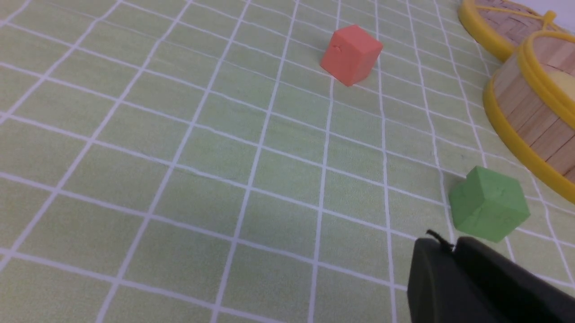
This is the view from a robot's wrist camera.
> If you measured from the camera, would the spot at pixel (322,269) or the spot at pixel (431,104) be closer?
The spot at pixel (322,269)
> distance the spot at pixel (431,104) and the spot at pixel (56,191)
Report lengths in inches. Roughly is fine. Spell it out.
Thirteen inches
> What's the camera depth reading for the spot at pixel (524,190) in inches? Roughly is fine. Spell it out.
Fourteen inches
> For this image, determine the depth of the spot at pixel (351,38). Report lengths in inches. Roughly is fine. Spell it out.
Fourteen inches
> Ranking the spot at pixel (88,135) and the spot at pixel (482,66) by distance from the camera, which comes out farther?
The spot at pixel (482,66)
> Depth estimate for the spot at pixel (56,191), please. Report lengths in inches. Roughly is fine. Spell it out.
Eight inches
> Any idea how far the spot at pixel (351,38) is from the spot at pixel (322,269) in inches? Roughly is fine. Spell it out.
Eight inches
